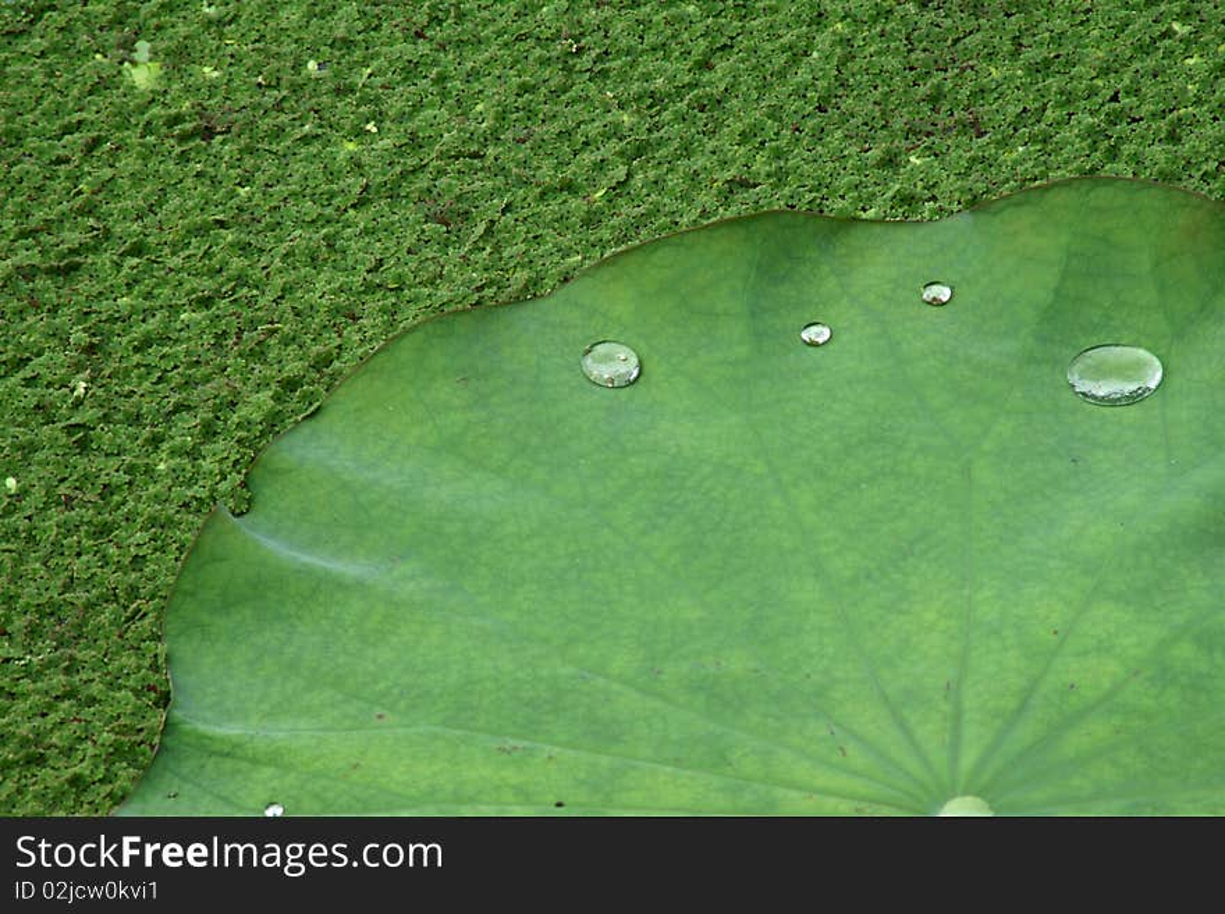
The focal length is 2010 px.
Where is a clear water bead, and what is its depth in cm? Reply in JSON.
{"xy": [1114, 374], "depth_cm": 42.3}
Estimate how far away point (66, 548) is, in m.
0.498
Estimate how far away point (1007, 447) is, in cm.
42.1
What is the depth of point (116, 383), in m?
0.518
